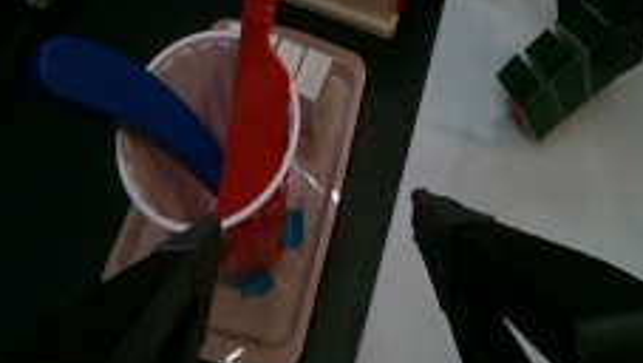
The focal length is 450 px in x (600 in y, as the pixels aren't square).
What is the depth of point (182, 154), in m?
0.26
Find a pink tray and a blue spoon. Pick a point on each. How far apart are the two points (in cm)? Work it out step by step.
Pink tray: at (264, 336), depth: about 30.1 cm
Blue spoon: at (86, 72), depth: about 20.9 cm
Difference across the image: about 14.3 cm
Depth difference = 30.1 - 20.9 = 9.2 cm
Total distance = sqrt(difference across the image^2 + depth difference^2) = sqrt(14.3^2 + 9.2^2) = 17.0 cm
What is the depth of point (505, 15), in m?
0.42
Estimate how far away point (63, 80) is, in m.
0.20
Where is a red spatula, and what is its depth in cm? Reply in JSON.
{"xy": [253, 148], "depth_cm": 26.2}
